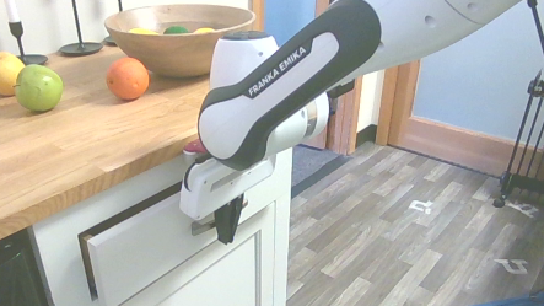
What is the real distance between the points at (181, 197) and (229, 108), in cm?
20.6
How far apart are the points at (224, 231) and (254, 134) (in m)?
0.309
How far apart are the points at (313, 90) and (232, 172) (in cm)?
28.1
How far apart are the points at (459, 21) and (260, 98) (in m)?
0.197
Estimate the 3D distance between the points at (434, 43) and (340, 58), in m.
0.086
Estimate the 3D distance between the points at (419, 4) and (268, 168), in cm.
42.3
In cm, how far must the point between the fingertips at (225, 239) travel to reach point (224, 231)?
2.9
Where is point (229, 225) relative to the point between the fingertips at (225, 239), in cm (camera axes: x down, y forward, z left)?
-2.6, -3.3, -0.7
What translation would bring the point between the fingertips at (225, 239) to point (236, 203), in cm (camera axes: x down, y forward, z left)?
-6.3, -4.2, -1.9
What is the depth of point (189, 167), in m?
0.661
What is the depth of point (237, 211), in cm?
79.1
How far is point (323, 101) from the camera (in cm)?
60.6
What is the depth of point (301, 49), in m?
0.461
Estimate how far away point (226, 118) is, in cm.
53.2
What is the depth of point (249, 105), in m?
0.514
